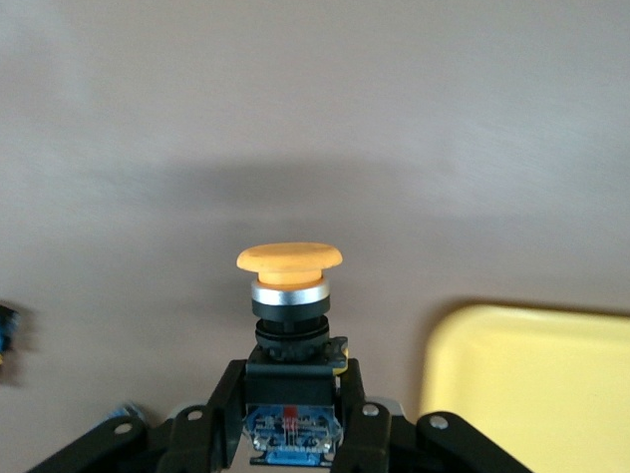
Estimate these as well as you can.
the spot at (x=261, y=258) distance from the spot at (x=208, y=136) (inches)	6.6
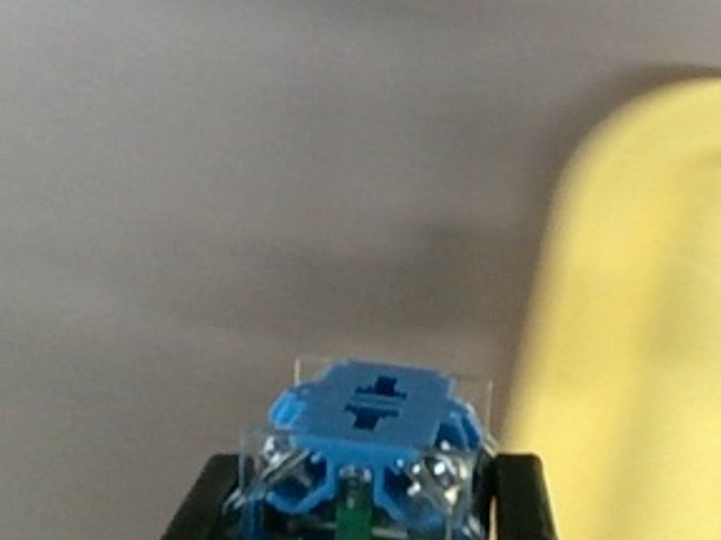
the spot at (x=116, y=1) distance from the spot at (x=674, y=116) (inches)	6.1
